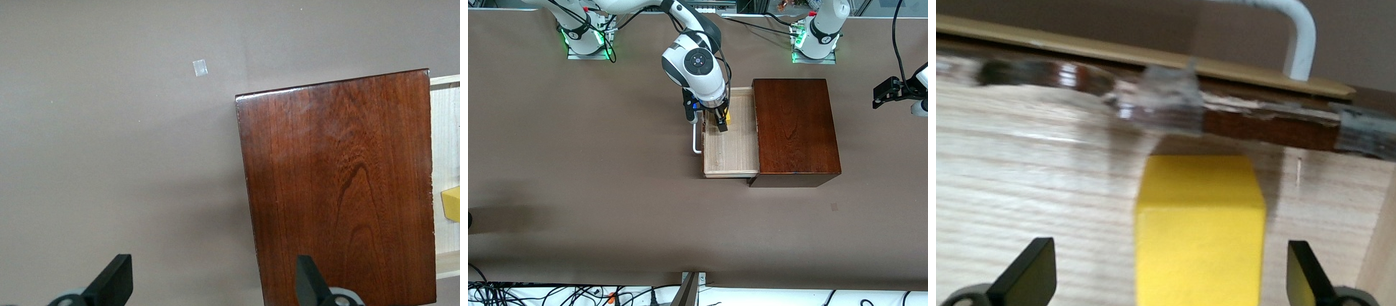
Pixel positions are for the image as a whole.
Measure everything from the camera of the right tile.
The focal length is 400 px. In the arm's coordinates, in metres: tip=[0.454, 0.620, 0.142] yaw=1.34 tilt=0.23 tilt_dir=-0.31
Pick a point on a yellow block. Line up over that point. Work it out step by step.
Yellow block: pixel (1199, 234)
Going straight down, the gripper lands at: (1175, 250)
Error right in the picture ≈ 0.009 m
Error up in the picture ≈ 0.017 m
Picture right, in the arm's axes = (cos(yaw), sin(yaw)) = (cos(1.34), sin(1.34)) = (0.229, 0.973)
Picture up, in the arm's axes = (-sin(yaw), cos(yaw)) = (-0.973, 0.229)
Move = error right * picture right + error up * picture up = 0.009 * (0.229, 0.973) + 0.017 * (-0.973, 0.229) = (-0.014, 0.013) m
Goal = tip + move = (0.454, 0.620) + (-0.014, 0.013) = (0.440, 0.633) m
Length of the move = sqrt((-0.014)^2 + 0.013^2) = 0.019 m
Already lined up (within 0.02 m)? 0.019 < 0.02, so yes
